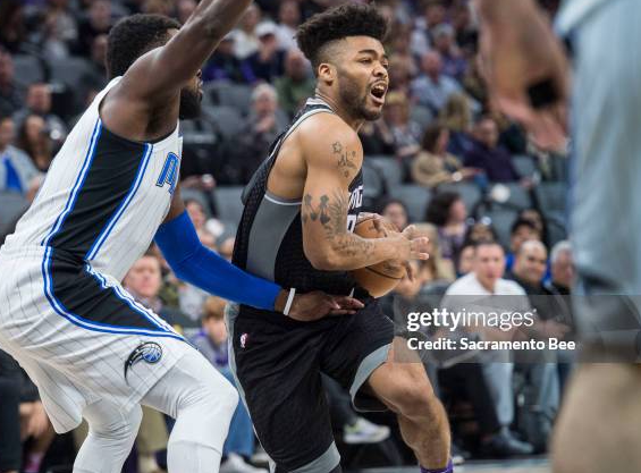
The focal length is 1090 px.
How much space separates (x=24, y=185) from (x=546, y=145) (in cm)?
739

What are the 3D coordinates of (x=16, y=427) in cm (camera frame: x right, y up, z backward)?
(-184, -115, -659)

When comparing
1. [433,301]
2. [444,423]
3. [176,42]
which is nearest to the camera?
[176,42]

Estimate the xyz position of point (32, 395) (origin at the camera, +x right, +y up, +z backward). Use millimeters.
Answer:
(-1812, -999, -6848)

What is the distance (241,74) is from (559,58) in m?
10.4

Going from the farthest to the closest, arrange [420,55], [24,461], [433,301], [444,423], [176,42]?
[420,55] > [24,461] > [433,301] > [444,423] > [176,42]

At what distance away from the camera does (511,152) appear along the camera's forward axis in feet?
44.4

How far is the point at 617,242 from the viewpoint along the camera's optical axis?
1985 millimetres

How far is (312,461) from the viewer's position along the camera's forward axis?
14.5ft

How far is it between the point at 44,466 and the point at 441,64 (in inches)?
374

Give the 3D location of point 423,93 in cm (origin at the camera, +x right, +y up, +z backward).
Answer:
(132, 183, -1392)

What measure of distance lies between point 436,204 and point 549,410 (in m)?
2.94

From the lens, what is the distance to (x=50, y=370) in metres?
4.19

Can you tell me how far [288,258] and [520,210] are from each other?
261 inches

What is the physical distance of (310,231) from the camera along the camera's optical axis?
421cm

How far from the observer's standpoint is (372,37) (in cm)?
466

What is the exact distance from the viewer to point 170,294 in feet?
26.3

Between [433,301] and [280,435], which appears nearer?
[280,435]

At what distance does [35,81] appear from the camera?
11.1 m

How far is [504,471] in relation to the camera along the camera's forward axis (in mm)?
7298

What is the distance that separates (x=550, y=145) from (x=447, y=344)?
2.85m

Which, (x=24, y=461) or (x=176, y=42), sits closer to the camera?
(x=176, y=42)

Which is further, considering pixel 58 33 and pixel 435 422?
pixel 58 33
